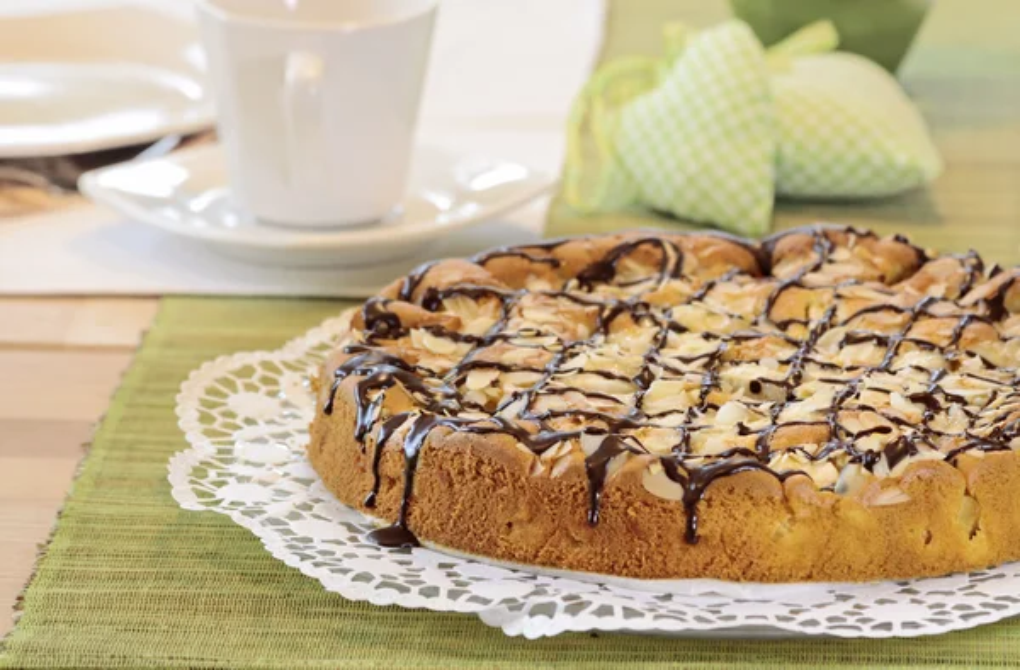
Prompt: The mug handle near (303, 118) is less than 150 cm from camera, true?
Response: Yes

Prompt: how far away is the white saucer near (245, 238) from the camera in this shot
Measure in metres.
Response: Roughly 0.837 m from the viewpoint.

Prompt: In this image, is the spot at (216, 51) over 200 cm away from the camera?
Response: No

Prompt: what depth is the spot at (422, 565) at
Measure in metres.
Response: 0.657 m or so.

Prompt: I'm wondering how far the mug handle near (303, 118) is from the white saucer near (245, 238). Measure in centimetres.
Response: My estimate is 4.6 cm.

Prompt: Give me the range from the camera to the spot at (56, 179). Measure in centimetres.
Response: Around 93.4 cm.

